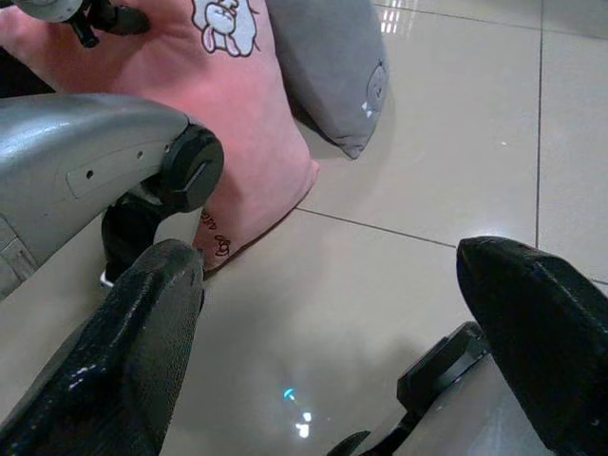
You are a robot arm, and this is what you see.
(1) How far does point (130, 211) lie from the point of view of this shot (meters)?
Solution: 0.352 m
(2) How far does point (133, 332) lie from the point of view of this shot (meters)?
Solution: 0.064 m
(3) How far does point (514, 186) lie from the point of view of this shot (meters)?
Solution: 0.588 m
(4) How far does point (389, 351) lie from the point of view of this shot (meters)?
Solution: 0.479 m
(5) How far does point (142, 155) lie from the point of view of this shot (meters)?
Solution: 0.283 m
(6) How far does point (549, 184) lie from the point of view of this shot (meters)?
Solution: 0.587 m
